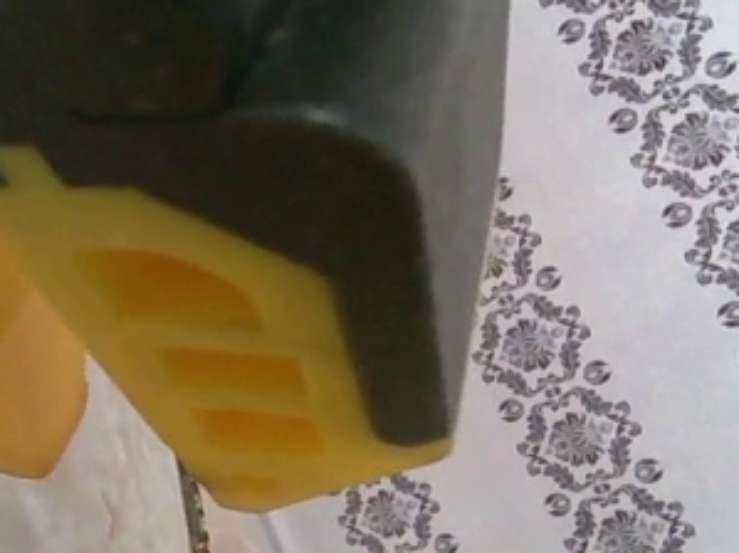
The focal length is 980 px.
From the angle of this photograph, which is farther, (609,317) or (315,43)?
(609,317)

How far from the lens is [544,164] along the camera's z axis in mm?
590

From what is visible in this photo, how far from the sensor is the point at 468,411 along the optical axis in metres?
0.615

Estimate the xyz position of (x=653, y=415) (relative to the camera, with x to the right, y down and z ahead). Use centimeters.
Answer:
(15.5, 7.7, 57.3)

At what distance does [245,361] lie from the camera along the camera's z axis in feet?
0.212

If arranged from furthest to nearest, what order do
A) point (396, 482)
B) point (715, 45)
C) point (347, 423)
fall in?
point (396, 482) → point (715, 45) → point (347, 423)

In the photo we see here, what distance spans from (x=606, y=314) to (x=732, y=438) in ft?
0.298

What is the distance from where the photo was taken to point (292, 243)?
0.050 meters

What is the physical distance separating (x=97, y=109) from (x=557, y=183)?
0.559 meters

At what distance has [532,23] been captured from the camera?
58.7 centimetres

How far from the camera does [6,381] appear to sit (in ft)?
0.321

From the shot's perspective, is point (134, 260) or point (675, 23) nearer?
point (134, 260)

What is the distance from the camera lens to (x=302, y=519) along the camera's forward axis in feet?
2.180

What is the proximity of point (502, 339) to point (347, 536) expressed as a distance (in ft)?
0.559

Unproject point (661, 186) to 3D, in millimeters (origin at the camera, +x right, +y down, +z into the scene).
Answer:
(158, -50, 565)

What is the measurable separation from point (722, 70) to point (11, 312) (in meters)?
0.516

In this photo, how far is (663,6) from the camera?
55.9 centimetres

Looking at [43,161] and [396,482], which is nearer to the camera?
[43,161]

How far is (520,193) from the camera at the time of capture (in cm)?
59.6

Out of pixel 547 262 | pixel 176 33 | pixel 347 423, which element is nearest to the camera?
pixel 176 33

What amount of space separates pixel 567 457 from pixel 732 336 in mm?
114

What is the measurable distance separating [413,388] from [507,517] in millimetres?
568

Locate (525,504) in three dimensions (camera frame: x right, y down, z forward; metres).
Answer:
(0.090, 0.136, 0.604)
